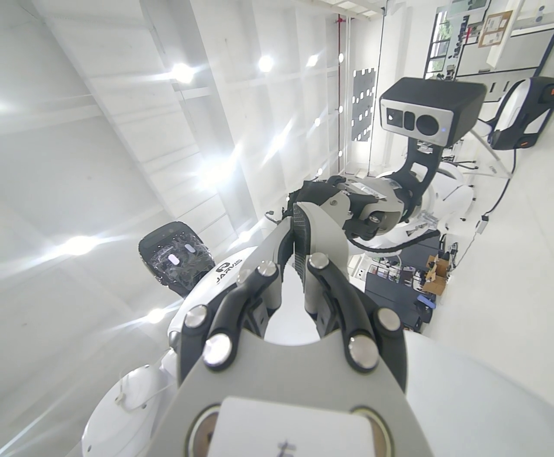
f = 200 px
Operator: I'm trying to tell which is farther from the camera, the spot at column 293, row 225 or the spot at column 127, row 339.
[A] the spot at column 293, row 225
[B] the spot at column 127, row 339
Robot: B
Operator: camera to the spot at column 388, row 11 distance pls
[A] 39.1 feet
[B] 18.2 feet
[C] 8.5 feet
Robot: B
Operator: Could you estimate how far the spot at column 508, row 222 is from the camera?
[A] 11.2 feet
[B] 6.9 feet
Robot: B
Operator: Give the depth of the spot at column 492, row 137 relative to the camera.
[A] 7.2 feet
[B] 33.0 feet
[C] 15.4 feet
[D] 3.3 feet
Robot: A
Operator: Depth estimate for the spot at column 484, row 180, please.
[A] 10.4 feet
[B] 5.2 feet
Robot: A
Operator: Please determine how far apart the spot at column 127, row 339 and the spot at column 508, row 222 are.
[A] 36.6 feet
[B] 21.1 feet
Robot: B
